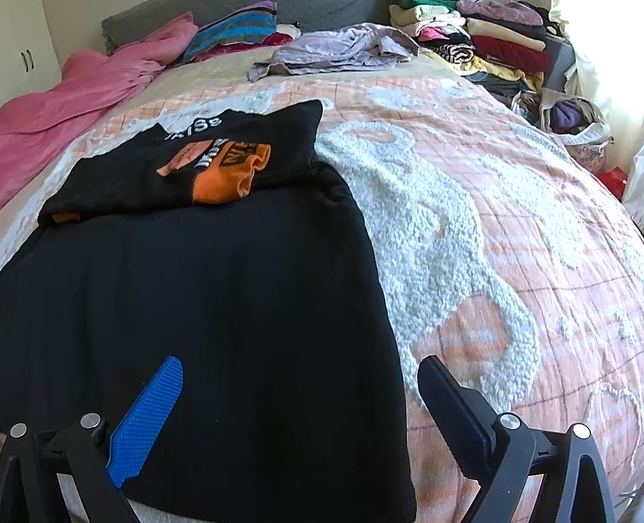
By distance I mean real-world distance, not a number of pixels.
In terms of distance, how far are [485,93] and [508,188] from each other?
1.629ft

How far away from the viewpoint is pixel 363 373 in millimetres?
142

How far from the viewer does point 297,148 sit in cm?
28.6

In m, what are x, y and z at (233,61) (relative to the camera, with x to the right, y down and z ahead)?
(-0.361, -0.876, 1.026)

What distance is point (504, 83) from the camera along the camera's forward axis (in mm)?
1175

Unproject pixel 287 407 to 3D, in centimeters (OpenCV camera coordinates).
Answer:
(-1.7, 7.5, 13.9)

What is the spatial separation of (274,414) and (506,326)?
0.146 m

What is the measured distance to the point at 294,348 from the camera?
0.158 m

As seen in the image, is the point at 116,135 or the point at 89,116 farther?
the point at 89,116

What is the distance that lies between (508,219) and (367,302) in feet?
0.528

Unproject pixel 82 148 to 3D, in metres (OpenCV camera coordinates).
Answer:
(-0.536, -0.270, 0.470)

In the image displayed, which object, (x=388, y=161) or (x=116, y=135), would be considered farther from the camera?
(x=116, y=135)

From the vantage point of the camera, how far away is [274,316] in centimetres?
17.2

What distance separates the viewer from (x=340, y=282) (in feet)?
0.581

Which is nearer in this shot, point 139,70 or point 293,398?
point 293,398

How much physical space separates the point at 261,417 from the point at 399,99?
52.0 cm

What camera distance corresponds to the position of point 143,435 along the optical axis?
0.220 feet

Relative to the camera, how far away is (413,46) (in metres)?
0.676

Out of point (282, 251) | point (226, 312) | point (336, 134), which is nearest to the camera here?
point (226, 312)

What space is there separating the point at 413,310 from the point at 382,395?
0.060 m

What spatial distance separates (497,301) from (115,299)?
0.264m

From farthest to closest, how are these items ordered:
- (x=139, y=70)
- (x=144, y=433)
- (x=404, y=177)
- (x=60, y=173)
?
(x=139, y=70), (x=60, y=173), (x=404, y=177), (x=144, y=433)

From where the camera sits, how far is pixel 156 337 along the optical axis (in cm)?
16.2
